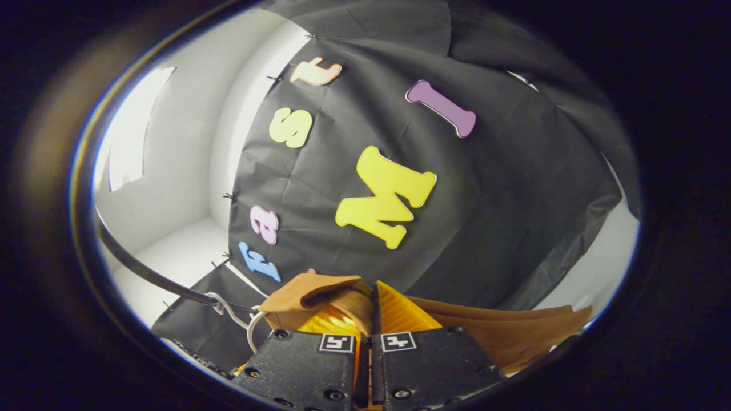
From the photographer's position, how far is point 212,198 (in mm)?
1512

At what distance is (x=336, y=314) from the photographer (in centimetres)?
9.7

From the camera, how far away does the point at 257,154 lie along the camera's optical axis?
0.810 meters

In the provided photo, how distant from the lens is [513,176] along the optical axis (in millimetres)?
561

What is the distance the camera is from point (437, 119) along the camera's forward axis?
58.2 centimetres

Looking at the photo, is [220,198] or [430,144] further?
[220,198]

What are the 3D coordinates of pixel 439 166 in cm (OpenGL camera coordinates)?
(27.0, 18.1, -62.6)

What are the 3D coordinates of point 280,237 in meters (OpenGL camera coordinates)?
(-0.435, -0.155, -0.836)

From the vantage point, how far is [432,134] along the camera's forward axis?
603 millimetres

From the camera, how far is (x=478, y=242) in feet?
2.157

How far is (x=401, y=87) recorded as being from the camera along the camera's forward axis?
581 mm

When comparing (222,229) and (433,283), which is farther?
(222,229)

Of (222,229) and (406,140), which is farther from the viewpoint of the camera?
(222,229)

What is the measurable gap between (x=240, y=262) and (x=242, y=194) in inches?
20.52

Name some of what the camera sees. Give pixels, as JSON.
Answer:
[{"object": "garment", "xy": [502, 331]}, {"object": "rail", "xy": [148, 274]}]

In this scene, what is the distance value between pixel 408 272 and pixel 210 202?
2.199m

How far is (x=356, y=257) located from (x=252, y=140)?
2.964 ft

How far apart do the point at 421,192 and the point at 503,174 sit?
0.366 metres
